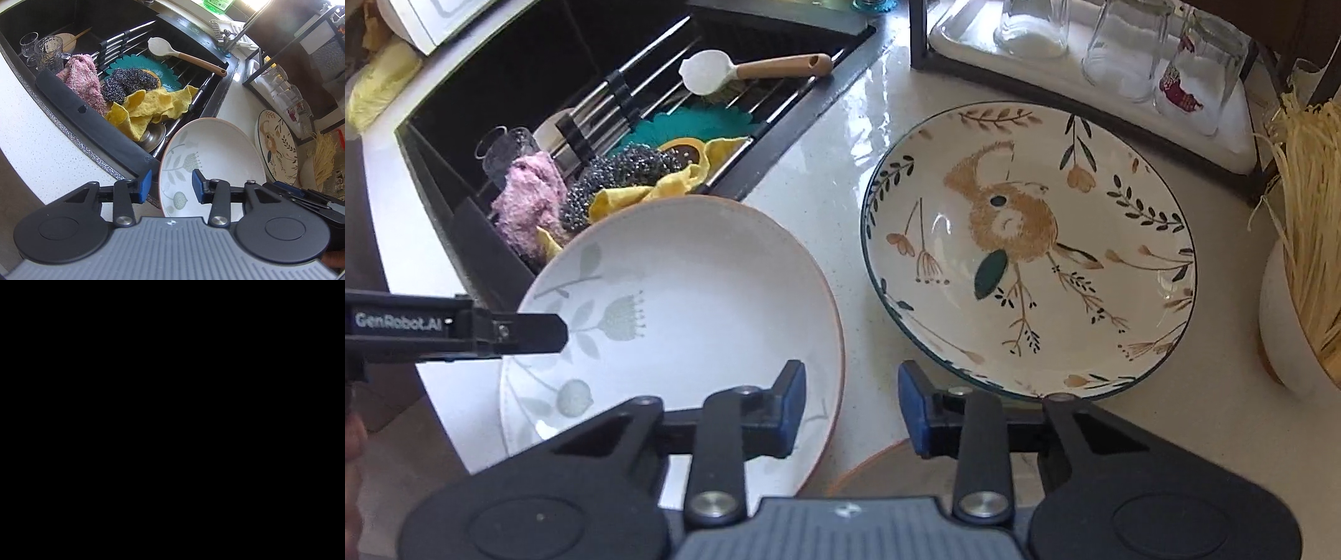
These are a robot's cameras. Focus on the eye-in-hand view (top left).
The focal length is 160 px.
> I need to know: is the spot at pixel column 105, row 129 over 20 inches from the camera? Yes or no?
no
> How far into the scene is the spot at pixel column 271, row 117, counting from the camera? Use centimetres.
34.3
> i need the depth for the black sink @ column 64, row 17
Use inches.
16.1
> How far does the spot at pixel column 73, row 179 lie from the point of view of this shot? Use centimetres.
15.2
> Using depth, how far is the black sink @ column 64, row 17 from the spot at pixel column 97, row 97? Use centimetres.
55.4
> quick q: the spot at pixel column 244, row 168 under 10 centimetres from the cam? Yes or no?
no
